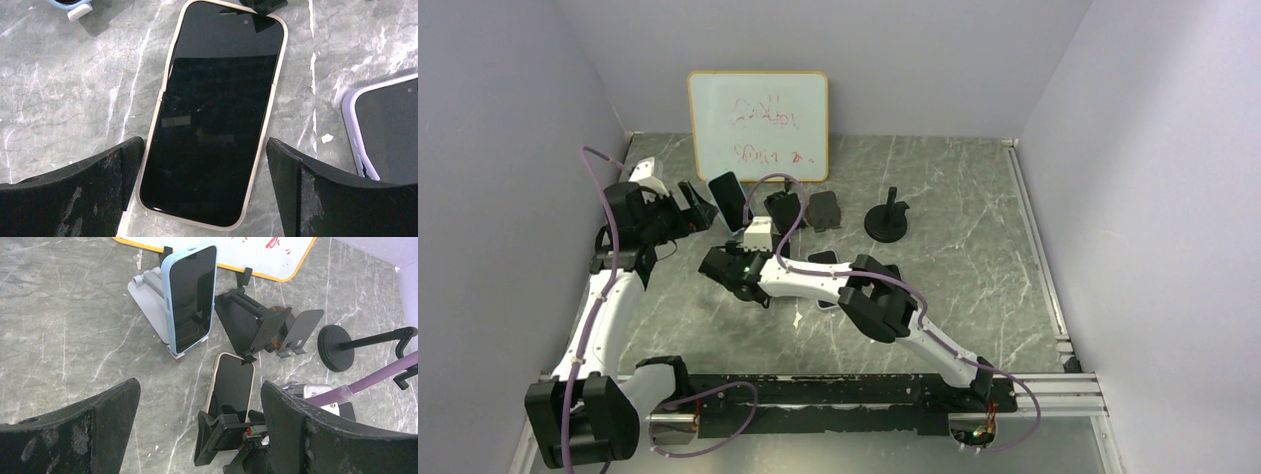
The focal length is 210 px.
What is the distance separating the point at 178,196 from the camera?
0.490 ft

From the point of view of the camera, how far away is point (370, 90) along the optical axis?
0.480 feet

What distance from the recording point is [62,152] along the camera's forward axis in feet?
0.50

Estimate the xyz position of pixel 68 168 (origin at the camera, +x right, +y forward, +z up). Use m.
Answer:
(-0.062, 0.091, -0.022)

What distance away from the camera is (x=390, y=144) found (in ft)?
0.48

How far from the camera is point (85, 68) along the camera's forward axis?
154 mm

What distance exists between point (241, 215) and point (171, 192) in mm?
52

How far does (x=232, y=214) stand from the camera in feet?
0.49

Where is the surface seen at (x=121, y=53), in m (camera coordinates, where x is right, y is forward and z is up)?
(-0.067, 0.155, 0.046)

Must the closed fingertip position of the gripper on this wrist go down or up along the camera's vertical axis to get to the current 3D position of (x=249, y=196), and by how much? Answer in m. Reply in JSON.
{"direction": "down", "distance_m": 0.037}

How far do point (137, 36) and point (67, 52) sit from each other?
0.171 ft

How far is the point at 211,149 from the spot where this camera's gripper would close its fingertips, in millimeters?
6

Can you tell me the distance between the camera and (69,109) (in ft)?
0.51

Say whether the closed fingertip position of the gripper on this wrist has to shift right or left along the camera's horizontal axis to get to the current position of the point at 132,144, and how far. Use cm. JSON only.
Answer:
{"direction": "left", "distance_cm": 4.4}

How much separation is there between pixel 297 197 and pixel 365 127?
89mm

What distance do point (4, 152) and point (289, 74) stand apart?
21.4 cm

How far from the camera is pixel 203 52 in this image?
5.94 inches

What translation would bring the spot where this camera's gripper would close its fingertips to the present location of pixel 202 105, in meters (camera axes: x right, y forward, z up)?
(-0.002, 0.001, 0.028)

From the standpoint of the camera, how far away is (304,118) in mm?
157

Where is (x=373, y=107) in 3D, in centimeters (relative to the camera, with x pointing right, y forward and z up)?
(11.2, 14.7, 0.7)

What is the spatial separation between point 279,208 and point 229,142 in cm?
5.3

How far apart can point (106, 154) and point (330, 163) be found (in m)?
0.15
